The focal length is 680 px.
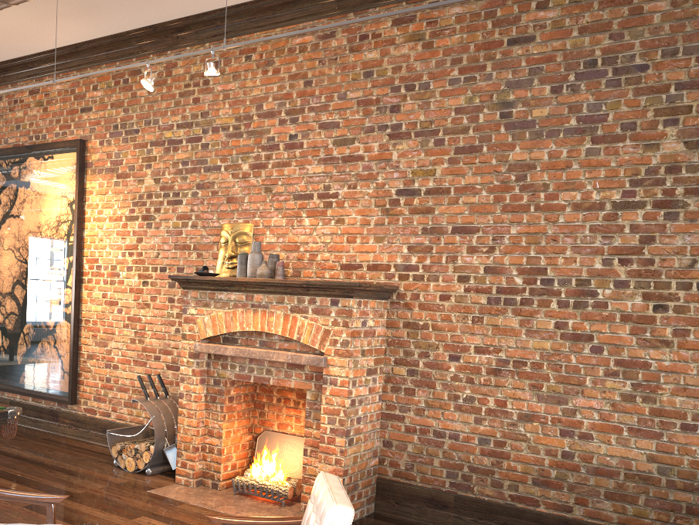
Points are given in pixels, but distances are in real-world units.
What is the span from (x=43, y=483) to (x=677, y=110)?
5.80 meters

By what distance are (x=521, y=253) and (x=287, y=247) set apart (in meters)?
2.17

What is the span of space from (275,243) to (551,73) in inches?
108

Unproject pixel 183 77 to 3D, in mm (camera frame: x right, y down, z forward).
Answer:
(-1673, -1845, 7120)

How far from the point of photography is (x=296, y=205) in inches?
246

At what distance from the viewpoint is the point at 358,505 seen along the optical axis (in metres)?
5.35

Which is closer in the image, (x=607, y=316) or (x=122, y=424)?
(x=607, y=316)

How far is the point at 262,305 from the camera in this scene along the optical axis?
5.68 m

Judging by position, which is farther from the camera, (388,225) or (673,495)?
(388,225)

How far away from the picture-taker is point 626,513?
4.56m

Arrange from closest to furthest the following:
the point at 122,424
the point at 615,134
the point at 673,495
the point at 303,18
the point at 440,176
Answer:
the point at 673,495, the point at 615,134, the point at 440,176, the point at 303,18, the point at 122,424

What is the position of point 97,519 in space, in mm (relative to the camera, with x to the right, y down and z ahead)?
(-1905, 1938, 4997)

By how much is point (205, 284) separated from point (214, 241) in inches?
34.0

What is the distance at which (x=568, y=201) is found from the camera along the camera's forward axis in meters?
4.96

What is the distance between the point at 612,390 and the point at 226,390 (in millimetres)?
3204

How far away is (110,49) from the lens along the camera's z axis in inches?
301

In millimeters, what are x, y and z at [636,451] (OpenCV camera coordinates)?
(1950, 1284, 4562)

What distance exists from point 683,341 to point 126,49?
6.14m

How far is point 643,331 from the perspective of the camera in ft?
15.1

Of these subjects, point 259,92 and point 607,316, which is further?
point 259,92

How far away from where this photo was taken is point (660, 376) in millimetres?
4528

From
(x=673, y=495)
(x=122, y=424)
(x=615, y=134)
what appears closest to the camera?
(x=673, y=495)

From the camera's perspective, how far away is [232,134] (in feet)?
22.0
